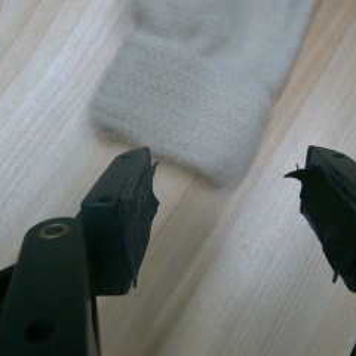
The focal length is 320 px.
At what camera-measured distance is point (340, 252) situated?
0.082 m

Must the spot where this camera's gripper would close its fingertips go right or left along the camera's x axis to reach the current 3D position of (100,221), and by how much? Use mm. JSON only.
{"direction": "left", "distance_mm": 39}

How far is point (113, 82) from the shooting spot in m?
0.143

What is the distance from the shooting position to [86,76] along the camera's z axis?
0.523ft

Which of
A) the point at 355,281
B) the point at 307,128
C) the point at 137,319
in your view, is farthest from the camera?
the point at 307,128

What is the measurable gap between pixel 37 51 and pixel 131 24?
4.7 centimetres

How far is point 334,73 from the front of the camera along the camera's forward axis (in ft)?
0.567

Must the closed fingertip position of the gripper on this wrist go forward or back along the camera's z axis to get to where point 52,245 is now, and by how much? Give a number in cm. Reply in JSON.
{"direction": "back", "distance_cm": 4.0}

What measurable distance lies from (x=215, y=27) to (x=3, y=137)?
110mm

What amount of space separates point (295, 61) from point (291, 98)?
0.021 m

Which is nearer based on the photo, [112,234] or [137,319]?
[112,234]

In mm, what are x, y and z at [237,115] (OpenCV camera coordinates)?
(28, -29, 148)

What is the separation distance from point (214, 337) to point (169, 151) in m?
0.086

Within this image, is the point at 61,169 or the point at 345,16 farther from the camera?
the point at 345,16

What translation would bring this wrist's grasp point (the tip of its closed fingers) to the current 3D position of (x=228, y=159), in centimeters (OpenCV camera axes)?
(0.4, -1.5, 3.9)

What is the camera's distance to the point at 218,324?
0.144m

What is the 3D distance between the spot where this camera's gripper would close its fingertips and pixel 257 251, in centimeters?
5.3

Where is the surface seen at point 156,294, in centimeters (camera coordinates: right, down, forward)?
(-0.9, 5.2, 14.4)

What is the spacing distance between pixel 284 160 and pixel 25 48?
5.42 inches

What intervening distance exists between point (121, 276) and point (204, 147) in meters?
0.078

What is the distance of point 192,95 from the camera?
0.477ft

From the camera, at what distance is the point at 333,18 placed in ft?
0.588

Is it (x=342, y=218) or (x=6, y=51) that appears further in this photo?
(x=6, y=51)

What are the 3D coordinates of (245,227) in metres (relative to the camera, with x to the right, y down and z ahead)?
(0.033, 0.024, 0.153)

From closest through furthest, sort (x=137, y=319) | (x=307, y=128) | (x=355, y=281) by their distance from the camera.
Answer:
(x=355, y=281), (x=137, y=319), (x=307, y=128)

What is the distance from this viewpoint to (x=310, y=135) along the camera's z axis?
0.539ft

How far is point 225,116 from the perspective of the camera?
14.7cm
